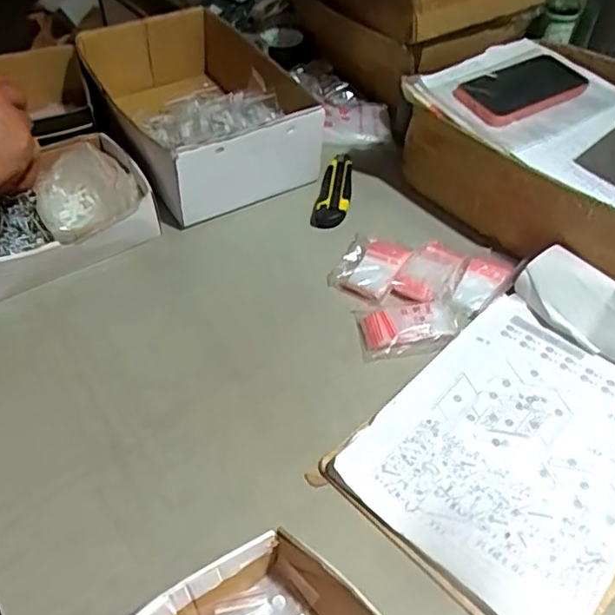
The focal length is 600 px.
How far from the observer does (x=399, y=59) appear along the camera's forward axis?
81.0 centimetres

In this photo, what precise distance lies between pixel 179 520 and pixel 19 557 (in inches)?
5.03

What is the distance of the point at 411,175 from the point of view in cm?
76.4

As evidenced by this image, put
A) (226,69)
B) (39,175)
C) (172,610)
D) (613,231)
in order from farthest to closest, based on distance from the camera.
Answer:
(226,69)
(39,175)
(613,231)
(172,610)

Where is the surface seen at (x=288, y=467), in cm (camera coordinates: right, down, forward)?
(-1.7, 13.9, 52.4)

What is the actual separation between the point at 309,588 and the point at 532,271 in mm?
389

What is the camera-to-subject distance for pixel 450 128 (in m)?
0.670

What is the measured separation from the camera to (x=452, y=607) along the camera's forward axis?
46.1cm

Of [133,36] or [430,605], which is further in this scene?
[133,36]

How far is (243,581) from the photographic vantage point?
0.434m

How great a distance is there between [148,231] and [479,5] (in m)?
0.510

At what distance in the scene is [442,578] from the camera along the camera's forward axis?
0.472 m

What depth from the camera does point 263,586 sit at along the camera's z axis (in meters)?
0.446

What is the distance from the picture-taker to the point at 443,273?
0.655 m

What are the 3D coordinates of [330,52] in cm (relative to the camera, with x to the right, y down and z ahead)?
(3.5, -39.9, 95.2)

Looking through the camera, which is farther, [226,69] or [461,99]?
[226,69]

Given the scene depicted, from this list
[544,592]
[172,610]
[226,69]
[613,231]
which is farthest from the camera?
[226,69]

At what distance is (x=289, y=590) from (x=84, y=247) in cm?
41.4

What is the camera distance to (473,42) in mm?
837

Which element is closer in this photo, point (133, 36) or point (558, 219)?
point (558, 219)

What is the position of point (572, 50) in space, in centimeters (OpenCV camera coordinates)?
(33.8, -32.8, 80.4)

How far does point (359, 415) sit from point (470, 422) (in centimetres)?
9.9

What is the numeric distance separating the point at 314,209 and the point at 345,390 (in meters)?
0.257
